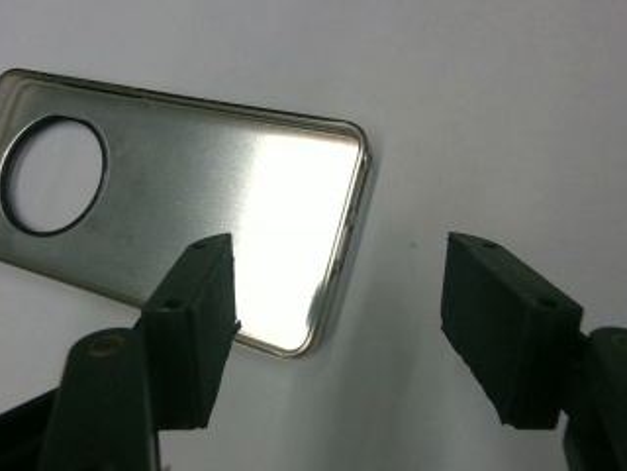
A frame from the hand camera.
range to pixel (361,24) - 16 centimeters.
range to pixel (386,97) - 15 centimeters.
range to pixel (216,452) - 14 centimeters.
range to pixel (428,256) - 14 centimeters.
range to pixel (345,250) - 14 centimeters.
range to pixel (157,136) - 17 centimeters.
